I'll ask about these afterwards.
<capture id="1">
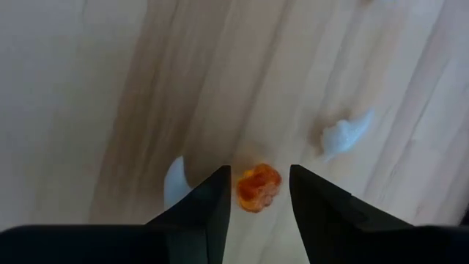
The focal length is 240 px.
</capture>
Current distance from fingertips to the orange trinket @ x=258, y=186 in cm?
0.6
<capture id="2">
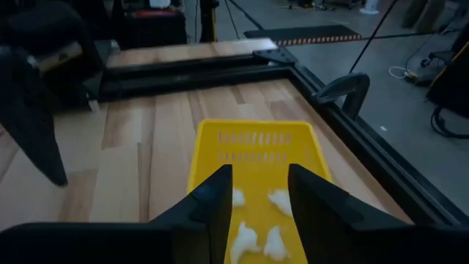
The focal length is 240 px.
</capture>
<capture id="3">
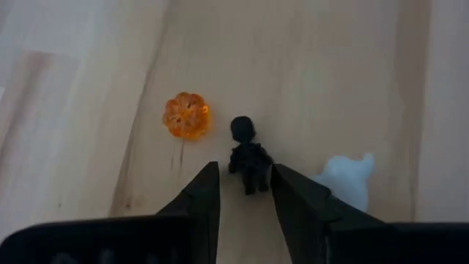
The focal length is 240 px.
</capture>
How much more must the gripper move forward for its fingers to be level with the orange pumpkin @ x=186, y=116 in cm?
1.5
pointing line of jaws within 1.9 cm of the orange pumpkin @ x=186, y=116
no
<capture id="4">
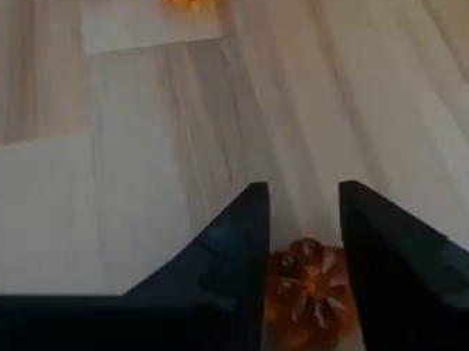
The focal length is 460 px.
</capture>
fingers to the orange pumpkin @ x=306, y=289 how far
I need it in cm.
2.2
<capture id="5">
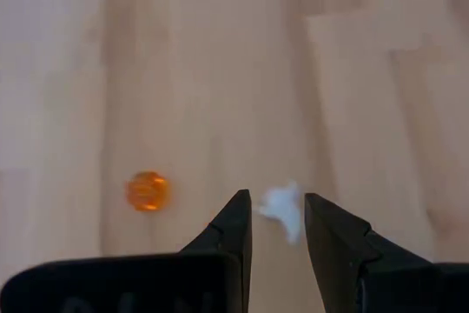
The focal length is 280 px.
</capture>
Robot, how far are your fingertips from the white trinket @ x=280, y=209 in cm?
4.9
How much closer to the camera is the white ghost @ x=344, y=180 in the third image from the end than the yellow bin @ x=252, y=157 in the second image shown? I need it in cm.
15.5
